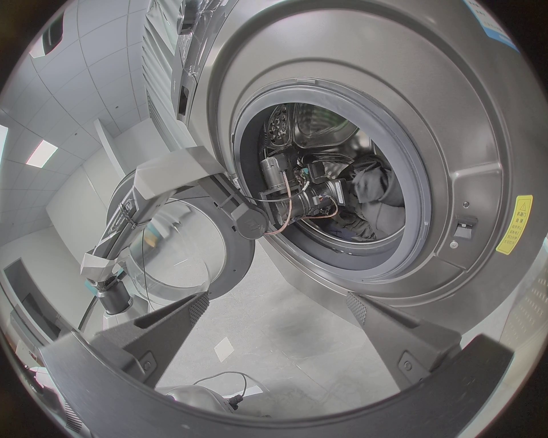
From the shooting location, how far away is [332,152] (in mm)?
418

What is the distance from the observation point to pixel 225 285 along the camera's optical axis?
43.6 centimetres

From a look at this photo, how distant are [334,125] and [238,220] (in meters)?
0.363

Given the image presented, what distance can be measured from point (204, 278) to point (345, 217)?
1.445 feet

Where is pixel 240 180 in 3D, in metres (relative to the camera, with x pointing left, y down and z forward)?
(0.074, -0.082, 0.313)

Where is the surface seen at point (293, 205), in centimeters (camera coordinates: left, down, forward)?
(-3.2, -2.1, 24.2)

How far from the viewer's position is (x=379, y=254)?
0.723ft

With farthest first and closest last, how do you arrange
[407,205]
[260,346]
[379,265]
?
[260,346] > [379,265] > [407,205]

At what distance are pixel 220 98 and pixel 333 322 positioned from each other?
2.206 ft

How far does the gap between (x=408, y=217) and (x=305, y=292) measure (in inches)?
21.57

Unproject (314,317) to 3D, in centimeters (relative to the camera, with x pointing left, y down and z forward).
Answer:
(-15.2, 37.1, 48.5)

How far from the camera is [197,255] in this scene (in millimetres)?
386

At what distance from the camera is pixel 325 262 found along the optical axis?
0.981 feet

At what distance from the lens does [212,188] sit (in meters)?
0.218

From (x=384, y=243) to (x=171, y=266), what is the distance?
0.537 metres

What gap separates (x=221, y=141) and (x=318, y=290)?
18.54 inches

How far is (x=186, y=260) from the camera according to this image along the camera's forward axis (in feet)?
1.266

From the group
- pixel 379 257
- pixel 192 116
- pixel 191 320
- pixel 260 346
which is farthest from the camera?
pixel 260 346

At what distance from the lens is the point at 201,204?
0.330 metres

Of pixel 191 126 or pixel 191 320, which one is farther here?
pixel 191 126

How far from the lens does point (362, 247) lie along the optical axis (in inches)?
10.69

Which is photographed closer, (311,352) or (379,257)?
(379,257)

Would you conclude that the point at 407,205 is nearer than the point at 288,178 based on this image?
Yes
